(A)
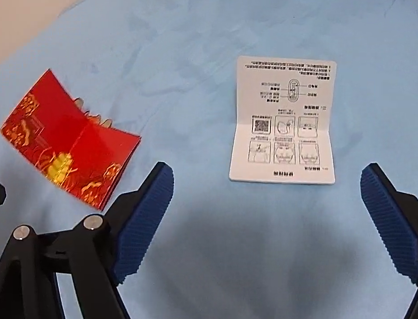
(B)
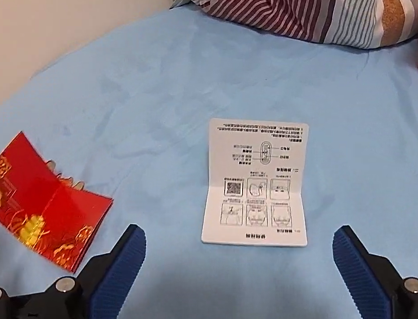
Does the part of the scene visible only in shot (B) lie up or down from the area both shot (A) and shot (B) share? up
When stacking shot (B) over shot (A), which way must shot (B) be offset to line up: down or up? up
